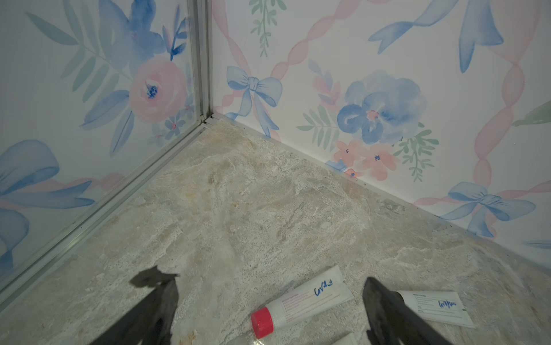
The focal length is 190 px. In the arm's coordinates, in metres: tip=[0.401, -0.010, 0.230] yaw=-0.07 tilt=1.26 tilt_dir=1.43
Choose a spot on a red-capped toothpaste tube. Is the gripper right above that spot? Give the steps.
Red-capped toothpaste tube: at (300, 302)
Where the gripper would land: (238, 340)
Error right in the picture ≈ 0.076 m
Error up in the picture ≈ 0.036 m
Picture right, in the arm's axes = (cos(yaw), sin(yaw)) = (cos(-0.07), sin(-0.07)) = (0.998, -0.070)
Picture up, in the arm's axes = (-sin(yaw), cos(yaw)) = (0.070, 0.998)
Move = error right × picture right + error up × picture up = 0.076 × (0.998, -0.070) + 0.036 × (0.070, 0.998) = (0.078, 0.031) m
New position = tip + move = (0.401, -0.010) + (0.078, 0.031) = (0.479, 0.021) m
Length of the move = √(0.078² + 0.031²) = 0.084 m
Lined up (within 0.02 m)? 0.084 ≥ 0.02, so no
